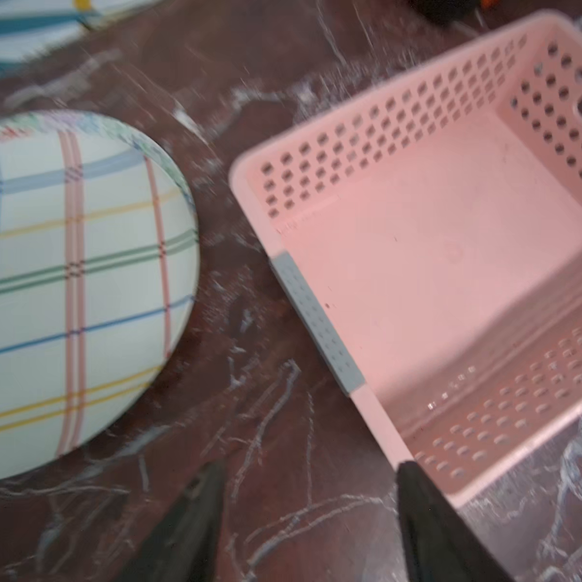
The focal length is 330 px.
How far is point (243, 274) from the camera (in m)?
0.27
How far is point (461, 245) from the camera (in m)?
0.28
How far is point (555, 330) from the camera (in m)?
0.26
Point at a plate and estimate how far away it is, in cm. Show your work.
Position in the image: (19, 302)
Edges: (21, 113), (21, 473)
Size in the image = 473 - 113 = 360 px
Actual size ~ 28.2 cm
Distance from the camera = focal length * actual size / size in the image = 330 * 28.2 / 360 = 25.9 cm
